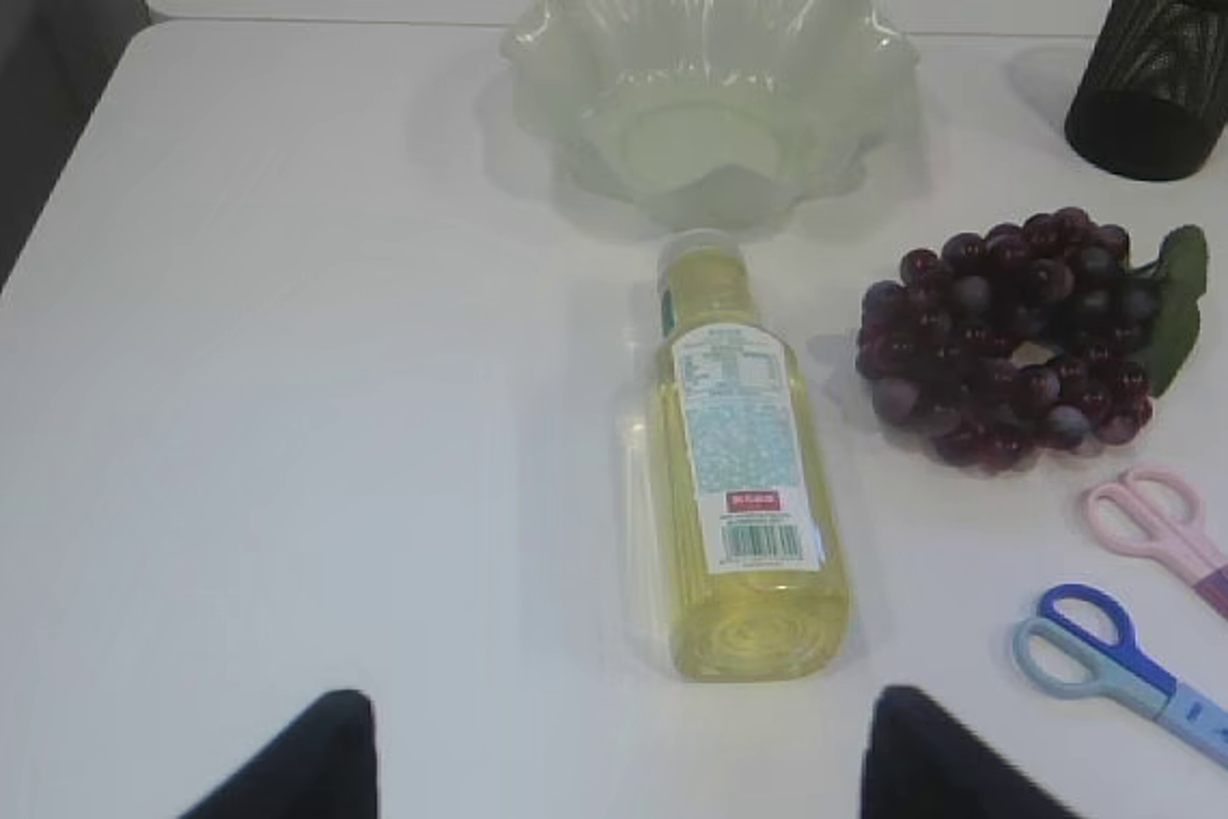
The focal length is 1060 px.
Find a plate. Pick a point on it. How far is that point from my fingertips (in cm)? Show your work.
Where the fingertips would meet: at (619, 761), depth ≈ 12.0 cm
Plate: at (714, 100), depth ≈ 61.1 cm
Ahead = object depth − fingertip depth = 61.1 − 12.0 = 49.1 cm
Right of the fingertips ≈ 6.4 cm
Down from the fingertips ≈ -25.1 cm
Straight-line distance = √(ahead² + right² + down²) = √(49.1² + 6.4² + (-25.1)²) = 55.5 cm
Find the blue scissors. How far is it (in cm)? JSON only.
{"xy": [1140, 682], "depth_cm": 38.2}
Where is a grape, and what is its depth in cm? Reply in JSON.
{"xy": [1028, 339], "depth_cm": 46.5}
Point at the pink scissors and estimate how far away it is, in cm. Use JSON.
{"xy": [1192, 552], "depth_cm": 42.2}
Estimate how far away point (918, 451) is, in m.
0.46
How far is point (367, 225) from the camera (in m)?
0.55
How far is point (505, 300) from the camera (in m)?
0.51
